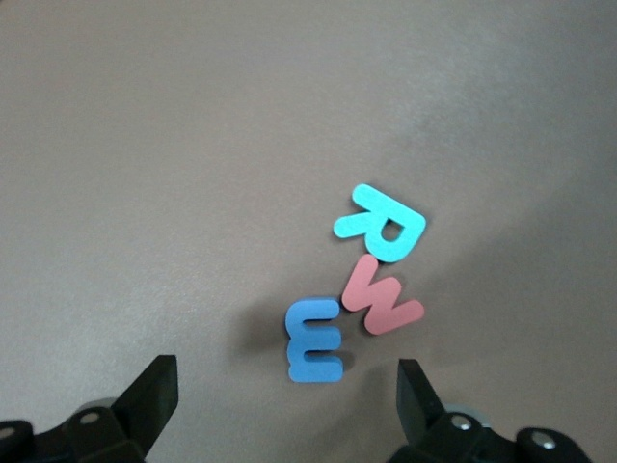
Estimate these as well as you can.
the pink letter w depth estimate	160 mm
